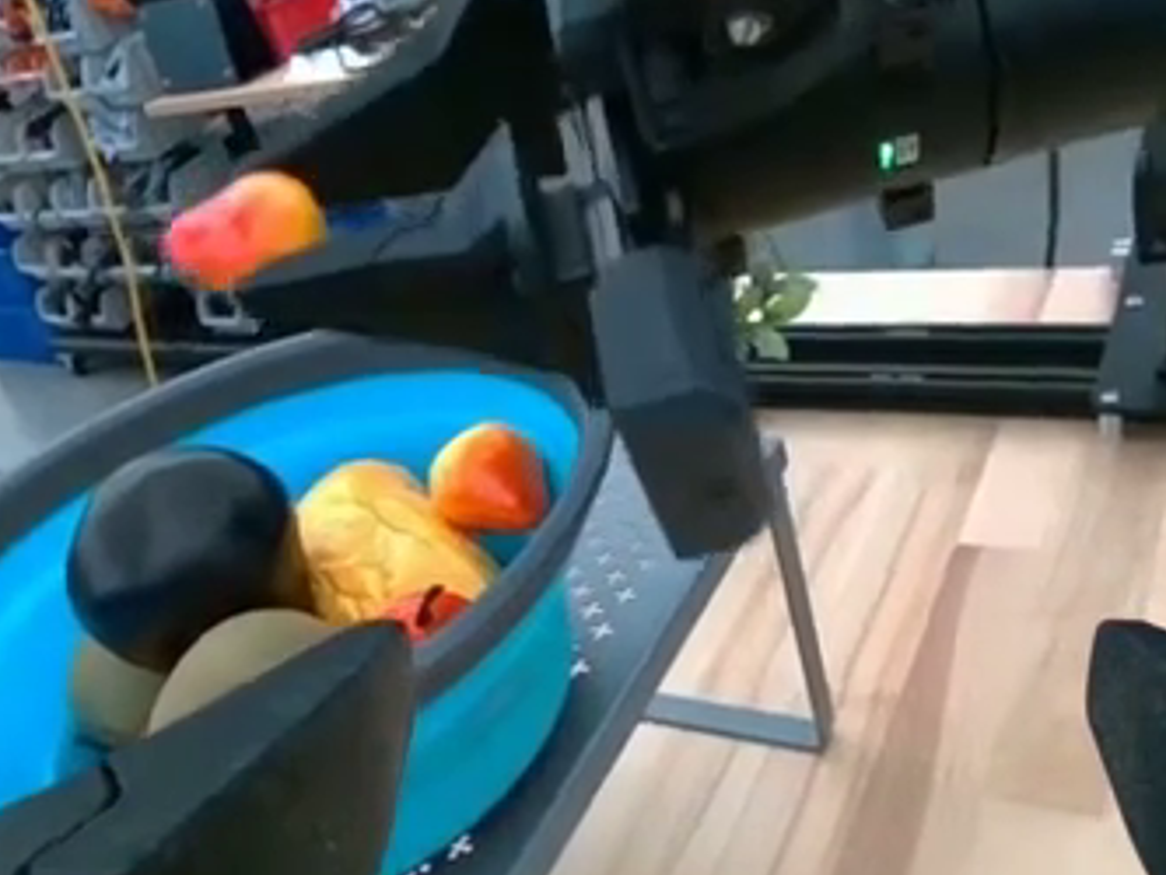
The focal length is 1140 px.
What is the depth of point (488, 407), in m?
0.331
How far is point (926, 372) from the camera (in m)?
0.679
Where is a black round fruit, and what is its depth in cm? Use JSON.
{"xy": [183, 558], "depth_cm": 26.2}
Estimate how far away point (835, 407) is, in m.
0.691
